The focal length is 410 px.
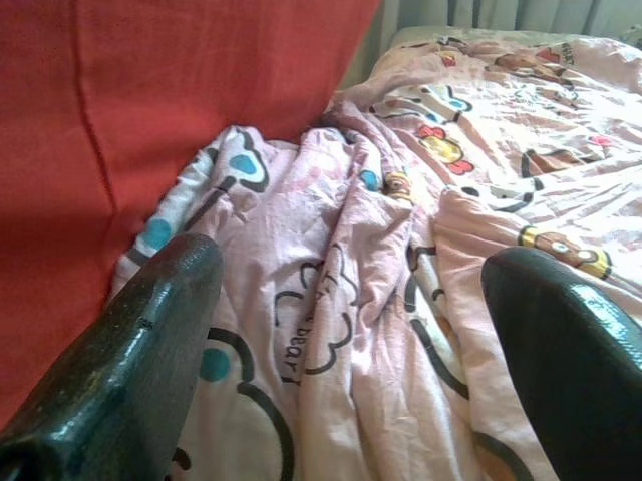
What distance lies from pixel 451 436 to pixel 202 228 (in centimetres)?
26.0

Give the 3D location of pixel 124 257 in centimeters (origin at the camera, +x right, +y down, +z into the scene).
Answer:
(-15.3, 1.5, 31.6)

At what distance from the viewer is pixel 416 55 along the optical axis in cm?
106.7

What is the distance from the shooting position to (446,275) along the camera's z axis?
0.402 metres

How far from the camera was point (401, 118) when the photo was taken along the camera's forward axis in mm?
752

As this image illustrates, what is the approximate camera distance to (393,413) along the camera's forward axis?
312 millimetres

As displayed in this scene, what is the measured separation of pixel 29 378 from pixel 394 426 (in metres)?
0.249

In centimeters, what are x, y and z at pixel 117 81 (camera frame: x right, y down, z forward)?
(-11.0, -8.6, 21.9)

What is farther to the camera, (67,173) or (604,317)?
(67,173)

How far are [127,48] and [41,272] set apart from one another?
0.129 m

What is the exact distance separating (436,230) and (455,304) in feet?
0.345

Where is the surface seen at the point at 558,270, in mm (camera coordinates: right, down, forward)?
(47, 6, 79)

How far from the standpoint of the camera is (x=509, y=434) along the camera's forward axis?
28.7 cm

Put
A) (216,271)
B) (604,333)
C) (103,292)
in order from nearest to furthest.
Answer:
(604,333), (216,271), (103,292)

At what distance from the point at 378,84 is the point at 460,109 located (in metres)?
0.189

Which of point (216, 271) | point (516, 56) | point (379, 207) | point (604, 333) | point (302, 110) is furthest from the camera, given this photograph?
point (516, 56)

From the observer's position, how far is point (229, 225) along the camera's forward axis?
35.4 centimetres

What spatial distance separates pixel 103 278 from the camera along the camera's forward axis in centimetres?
29.5

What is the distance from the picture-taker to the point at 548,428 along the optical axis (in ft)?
0.247

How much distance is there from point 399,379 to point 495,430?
77 mm

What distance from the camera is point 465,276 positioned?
1.266ft

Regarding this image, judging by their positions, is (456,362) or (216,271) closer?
(216,271)

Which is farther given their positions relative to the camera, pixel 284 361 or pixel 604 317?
pixel 284 361
